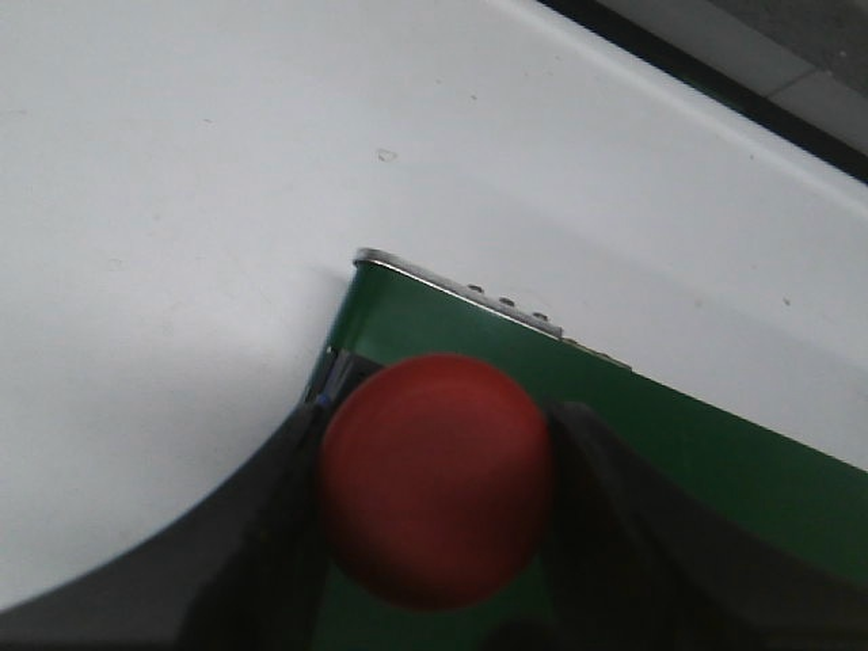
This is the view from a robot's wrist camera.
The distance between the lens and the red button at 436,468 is 0.102 m.
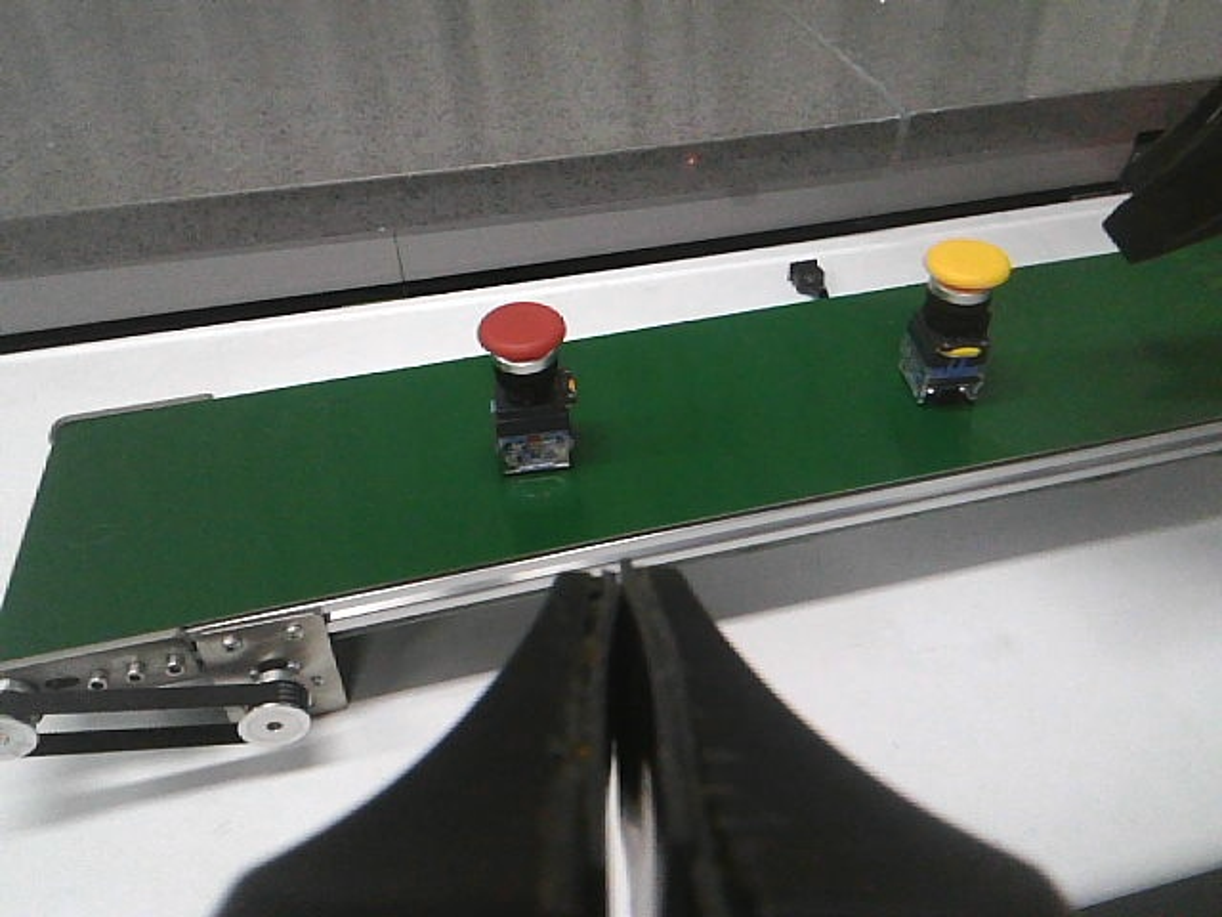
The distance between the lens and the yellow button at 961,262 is 0.425 m.
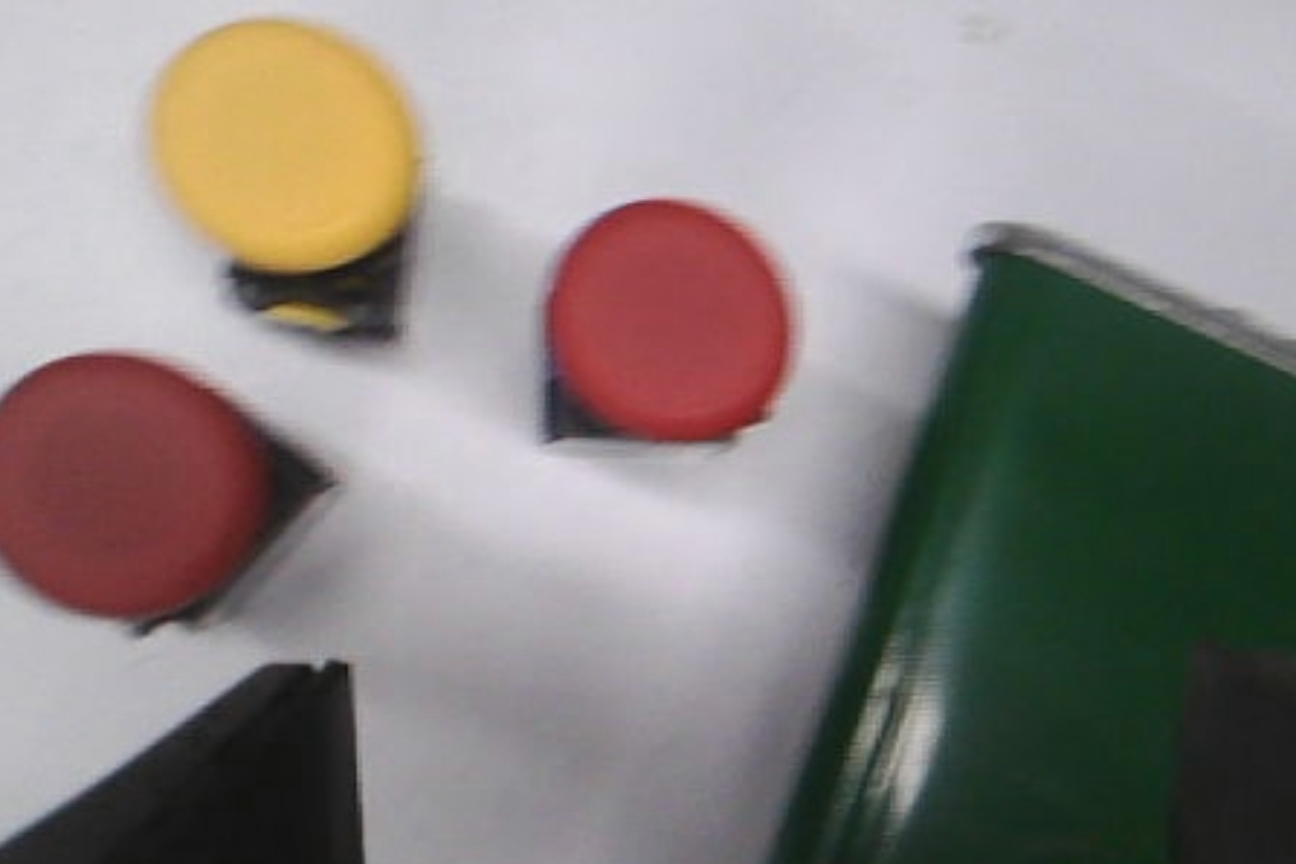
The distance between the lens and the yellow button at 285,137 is 0.210 m.
